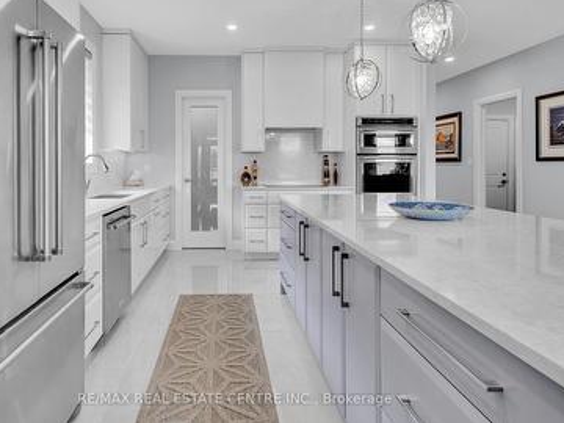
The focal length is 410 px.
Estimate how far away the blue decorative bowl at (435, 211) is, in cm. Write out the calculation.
Edges: (389, 206), (472, 208)
Actual span: about 39.4 cm
Span in pixels = sqrt((472 - 389)^2 + (208 - 206)^2) = 83 px
Depth = focal length * actual span / span in pixels = 410 * 39.4 / 83 = 194.6 cm
